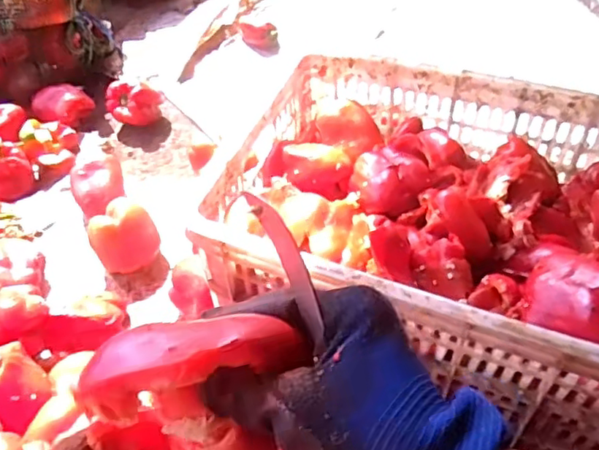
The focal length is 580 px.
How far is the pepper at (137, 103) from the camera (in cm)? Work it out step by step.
Opposite edges: (105, 102), (163, 102)
Physical size ≈ 11.3 cm
Size in the image = 163 − 105 = 58 px
Distance from the camera = focal length × physical size ÷ size in the image = 580 × 11.3 ÷ 58 = 113.0 cm
